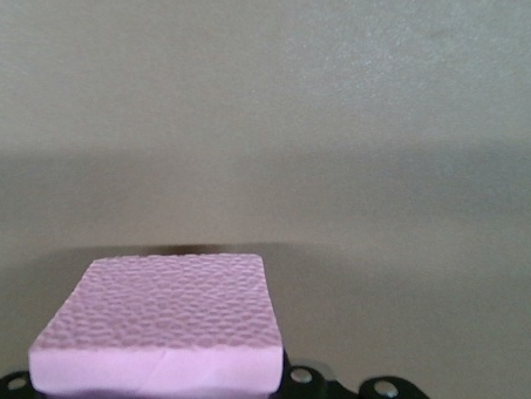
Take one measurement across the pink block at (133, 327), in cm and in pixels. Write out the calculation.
Physical span ≈ 5.7 cm
Opposite edges: (43, 329), (276, 324)
Apparent span = √((276 - 43)² + (329 - 324)²) = 233 px
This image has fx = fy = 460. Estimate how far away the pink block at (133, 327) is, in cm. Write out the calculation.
Distance = focal length · physical span / apparent span = 460 · 5.7 / 233 = 11.3 cm
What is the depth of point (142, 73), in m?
0.185
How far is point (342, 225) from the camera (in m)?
0.194
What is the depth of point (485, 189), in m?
0.193
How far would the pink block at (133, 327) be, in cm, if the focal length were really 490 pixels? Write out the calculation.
Distance = focal length · physical span / apparent span = 490 · 5.7 / 233 = 12.0 cm
